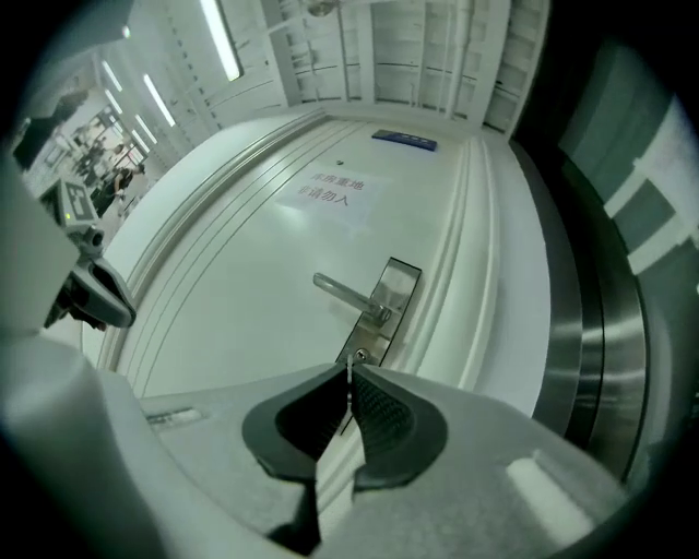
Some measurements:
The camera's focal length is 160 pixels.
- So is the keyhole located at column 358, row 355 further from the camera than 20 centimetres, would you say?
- Yes
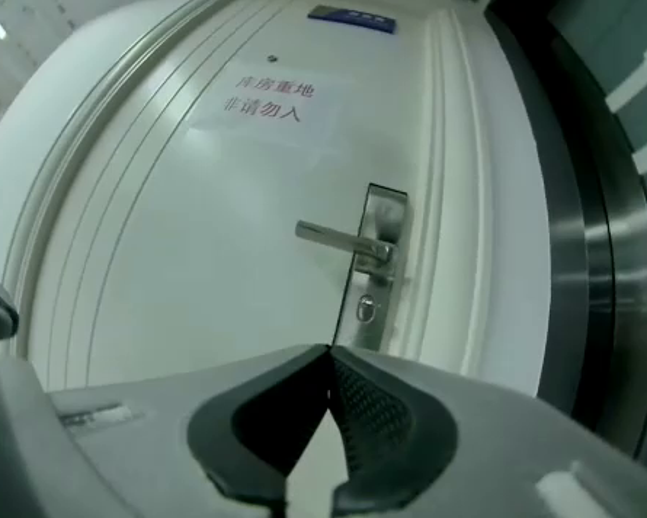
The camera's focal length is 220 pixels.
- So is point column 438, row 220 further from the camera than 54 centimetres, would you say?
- No
